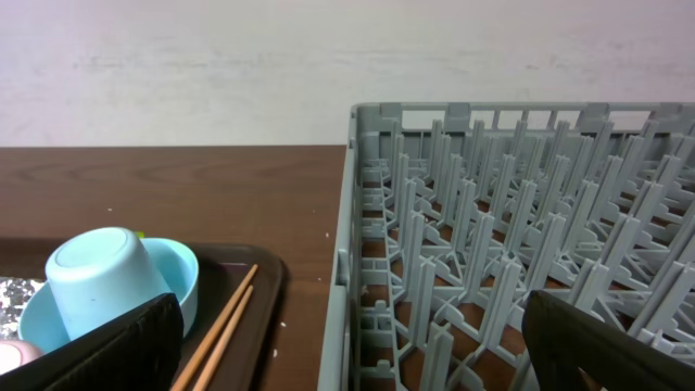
From the gripper, is the shallow light-blue dish at pixel 172,256 toward the right or left edge of the image?
Left.

Which direction in the image should the light-blue cup move to be in line with the gripper? Say right or left.
Right.

